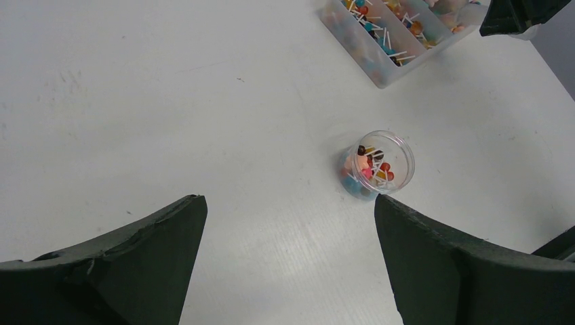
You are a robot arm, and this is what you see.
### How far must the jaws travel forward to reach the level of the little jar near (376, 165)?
Something like 6.9 inches.

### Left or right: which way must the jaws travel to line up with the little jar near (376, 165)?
My answer: right.

